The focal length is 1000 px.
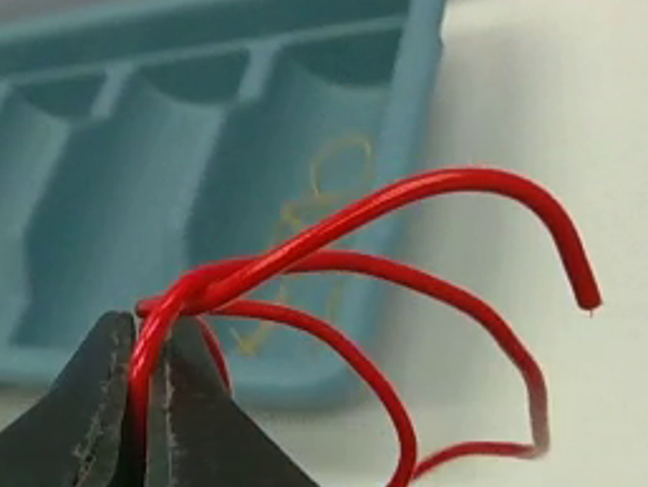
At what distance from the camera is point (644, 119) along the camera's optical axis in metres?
0.577

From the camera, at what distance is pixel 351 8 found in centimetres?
62.1

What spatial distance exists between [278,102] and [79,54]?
0.165m

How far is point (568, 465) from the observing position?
0.476 meters

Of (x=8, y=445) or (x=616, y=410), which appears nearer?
(x=8, y=445)

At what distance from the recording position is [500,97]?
0.629 metres

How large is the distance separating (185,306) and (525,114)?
504mm

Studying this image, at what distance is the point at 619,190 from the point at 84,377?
0.482 m

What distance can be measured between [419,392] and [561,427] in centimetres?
7.3

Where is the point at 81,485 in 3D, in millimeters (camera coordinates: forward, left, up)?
(82, 20, -20)

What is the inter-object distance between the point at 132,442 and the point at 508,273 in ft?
1.525

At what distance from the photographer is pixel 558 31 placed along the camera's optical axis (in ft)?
2.108

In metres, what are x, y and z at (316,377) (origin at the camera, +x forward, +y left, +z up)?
(0.444, 0.004, -0.058)

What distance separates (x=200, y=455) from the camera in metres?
0.090

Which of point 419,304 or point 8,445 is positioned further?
point 419,304

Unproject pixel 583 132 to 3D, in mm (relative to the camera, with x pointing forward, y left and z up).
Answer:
(588, -145, 63)

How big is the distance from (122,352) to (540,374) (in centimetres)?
40.3

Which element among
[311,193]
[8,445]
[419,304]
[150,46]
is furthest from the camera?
[150,46]

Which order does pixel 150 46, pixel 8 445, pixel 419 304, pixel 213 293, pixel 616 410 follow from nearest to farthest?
pixel 8 445
pixel 213 293
pixel 616 410
pixel 419 304
pixel 150 46

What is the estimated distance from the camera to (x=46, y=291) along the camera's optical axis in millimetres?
641

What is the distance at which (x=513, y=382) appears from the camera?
0.510 m

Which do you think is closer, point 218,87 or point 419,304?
point 419,304

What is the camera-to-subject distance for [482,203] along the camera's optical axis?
58.4cm
